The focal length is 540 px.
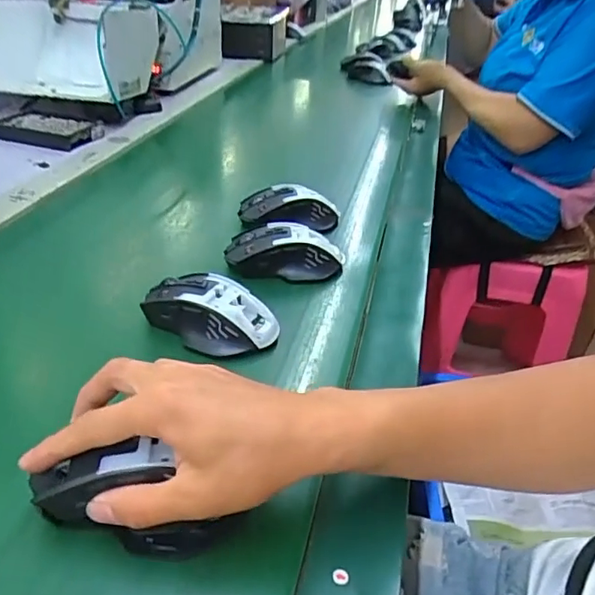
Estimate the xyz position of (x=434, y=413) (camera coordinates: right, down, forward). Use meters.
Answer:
(0.074, 0.063, 0.288)

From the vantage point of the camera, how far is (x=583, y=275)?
1.165m

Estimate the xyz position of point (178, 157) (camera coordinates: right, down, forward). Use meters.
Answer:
(-0.253, -0.289, 1.184)

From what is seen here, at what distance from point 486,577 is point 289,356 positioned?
0.248 metres

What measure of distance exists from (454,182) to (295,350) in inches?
32.93

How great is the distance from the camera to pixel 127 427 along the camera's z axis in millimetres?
267

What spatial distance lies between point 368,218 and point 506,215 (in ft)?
1.888

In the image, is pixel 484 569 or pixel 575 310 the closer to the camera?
pixel 484 569

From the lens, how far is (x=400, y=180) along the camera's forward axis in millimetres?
764

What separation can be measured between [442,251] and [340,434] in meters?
0.932

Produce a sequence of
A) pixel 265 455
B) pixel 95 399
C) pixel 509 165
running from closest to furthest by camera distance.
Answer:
1. pixel 265 455
2. pixel 95 399
3. pixel 509 165

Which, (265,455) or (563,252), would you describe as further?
(563,252)

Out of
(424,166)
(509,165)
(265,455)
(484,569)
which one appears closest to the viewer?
(265,455)

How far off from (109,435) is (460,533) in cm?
36.9

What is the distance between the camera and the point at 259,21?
1.400 meters

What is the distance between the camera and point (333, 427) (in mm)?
266

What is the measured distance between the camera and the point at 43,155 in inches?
30.76

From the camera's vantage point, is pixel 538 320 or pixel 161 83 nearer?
pixel 161 83

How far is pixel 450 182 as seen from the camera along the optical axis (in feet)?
3.775

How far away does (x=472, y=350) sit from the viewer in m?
1.634

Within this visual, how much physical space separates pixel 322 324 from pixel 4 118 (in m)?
0.711

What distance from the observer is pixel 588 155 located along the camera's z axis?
3.479ft

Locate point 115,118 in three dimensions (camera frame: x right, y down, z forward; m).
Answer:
(-0.300, -0.289, 0.926)
